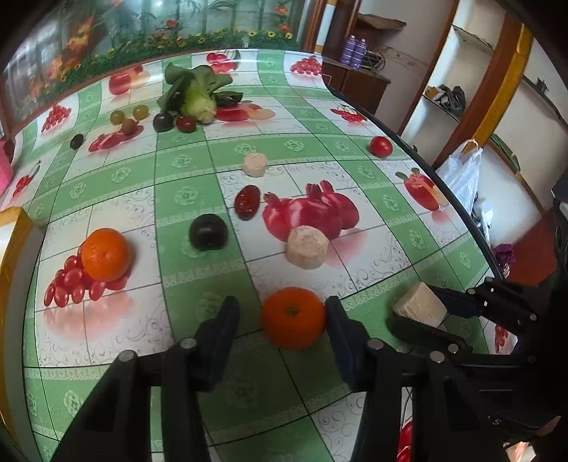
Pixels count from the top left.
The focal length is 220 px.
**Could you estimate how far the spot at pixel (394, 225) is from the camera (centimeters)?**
Approximately 19.0 cm.

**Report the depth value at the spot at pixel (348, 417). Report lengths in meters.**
Approximately 0.097 m.

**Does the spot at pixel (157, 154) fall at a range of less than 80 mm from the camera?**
No.

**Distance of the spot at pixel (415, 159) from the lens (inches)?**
Approximately 11.0 in.

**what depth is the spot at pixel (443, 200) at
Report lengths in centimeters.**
Approximately 23.9 cm.

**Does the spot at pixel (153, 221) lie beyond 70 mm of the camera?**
Yes.

